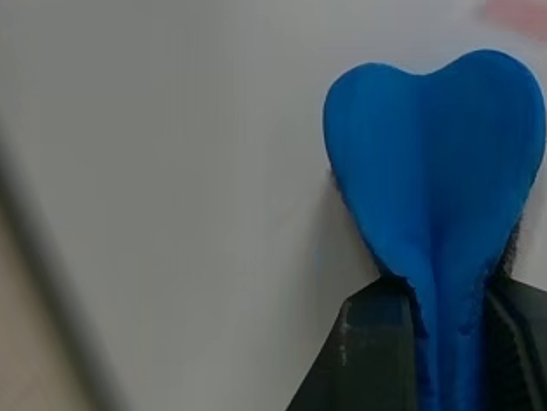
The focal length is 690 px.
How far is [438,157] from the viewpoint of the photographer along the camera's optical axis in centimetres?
10.2

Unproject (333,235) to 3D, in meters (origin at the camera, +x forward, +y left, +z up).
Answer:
(0.119, -0.011, -0.005)

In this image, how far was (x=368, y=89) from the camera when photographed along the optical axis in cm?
10.8

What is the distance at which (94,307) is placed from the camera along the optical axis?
139mm

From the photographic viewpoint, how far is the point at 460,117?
10.3 cm

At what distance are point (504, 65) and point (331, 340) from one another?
0.054 meters

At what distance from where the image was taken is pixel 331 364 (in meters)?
0.072

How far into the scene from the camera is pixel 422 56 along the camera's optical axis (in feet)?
0.389

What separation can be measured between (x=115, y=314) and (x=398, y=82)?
2.74 inches

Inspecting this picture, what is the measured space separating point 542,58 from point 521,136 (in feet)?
0.074

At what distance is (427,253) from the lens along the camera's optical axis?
9.3 cm

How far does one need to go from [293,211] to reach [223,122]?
0.069 feet

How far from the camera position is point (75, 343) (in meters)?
0.142

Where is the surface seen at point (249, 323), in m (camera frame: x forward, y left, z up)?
(0.122, 0.004, -0.021)

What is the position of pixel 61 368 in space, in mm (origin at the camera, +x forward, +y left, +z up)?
(145, 42, -33)

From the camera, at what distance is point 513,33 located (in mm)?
114
